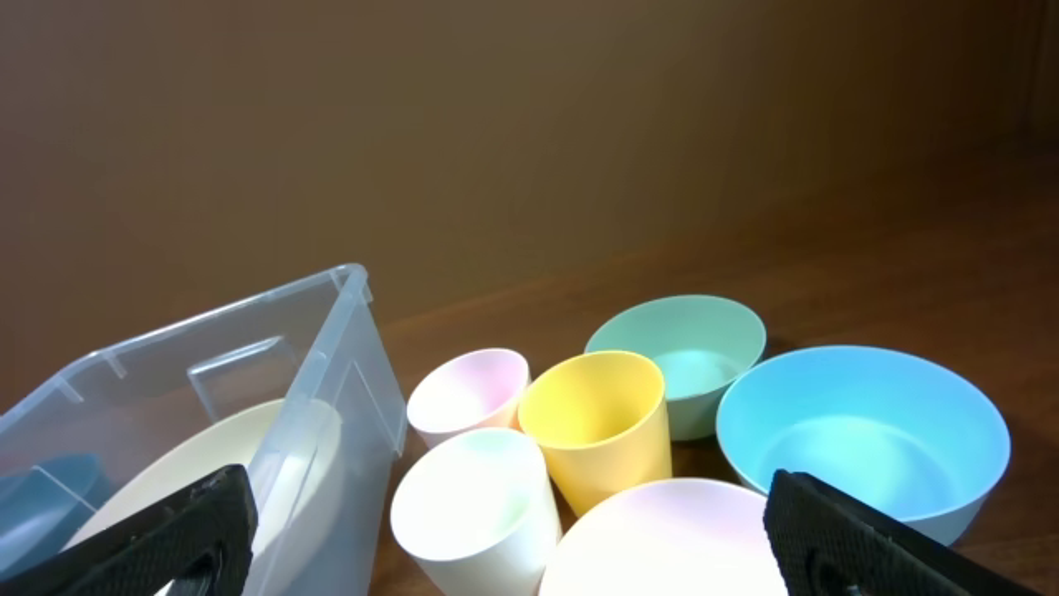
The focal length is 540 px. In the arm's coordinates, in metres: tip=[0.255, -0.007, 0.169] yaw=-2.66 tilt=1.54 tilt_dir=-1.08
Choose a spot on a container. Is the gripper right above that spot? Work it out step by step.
Container: pixel (249, 413)
Going straight down, the gripper lands: below the picture
Error right in the picture ~ -0.269 m
Error up in the picture ~ 0.265 m
Picture right, in the arm's axes = (cos(yaw), sin(yaw)) = (cos(-2.66), sin(-2.66)) = (-0.886, -0.463)
Picture up, in the arm's axes = (-sin(yaw), cos(yaw)) = (0.463, -0.886)
Move = error right * picture right + error up * picture up = -0.269 * (-0.886, -0.463) + 0.265 * (0.463, -0.886) = (0.361, -0.110) m
Target = tip + move = (0.255, -0.007) + (0.361, -0.110) = (0.616, -0.117) m
Distance to move = sqrt(0.361**2 + (-0.110)**2) = 0.377 m
Lined up (within 0.02 m)? 0.377 >= 0.02, so no
